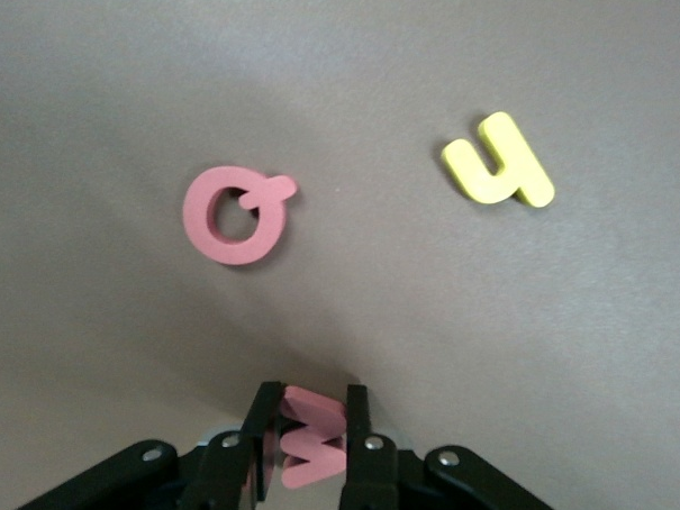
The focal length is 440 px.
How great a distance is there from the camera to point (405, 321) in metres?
0.15

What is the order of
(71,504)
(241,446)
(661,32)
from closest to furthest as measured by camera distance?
(71,504)
(241,446)
(661,32)

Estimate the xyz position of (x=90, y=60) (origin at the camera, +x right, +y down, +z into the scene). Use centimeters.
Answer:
(-8.2, -6.4, 14.2)

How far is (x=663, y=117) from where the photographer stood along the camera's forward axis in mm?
141

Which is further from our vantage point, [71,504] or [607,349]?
[607,349]

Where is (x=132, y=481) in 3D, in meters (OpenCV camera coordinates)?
(-0.048, 0.053, 0.100)

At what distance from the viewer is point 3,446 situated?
164 millimetres

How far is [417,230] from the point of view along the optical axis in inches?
5.84

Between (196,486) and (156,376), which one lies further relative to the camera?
(156,376)

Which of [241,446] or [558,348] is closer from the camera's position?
[241,446]

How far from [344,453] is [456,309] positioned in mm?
63

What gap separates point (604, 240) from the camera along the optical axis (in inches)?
5.80

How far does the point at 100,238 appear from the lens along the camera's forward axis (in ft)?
0.50

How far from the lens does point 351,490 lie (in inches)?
3.65

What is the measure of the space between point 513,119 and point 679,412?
12.2 cm

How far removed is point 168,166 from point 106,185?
0.02 meters

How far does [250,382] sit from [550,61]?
14.9 centimetres

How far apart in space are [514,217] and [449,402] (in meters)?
0.07

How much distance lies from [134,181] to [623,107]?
16.4cm

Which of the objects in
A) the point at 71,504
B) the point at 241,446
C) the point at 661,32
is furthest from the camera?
the point at 661,32

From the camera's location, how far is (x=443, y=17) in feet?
0.45

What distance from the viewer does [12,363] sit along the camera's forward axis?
15.9cm

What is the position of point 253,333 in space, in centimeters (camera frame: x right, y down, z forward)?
(-3.1, 2.8, 15.5)
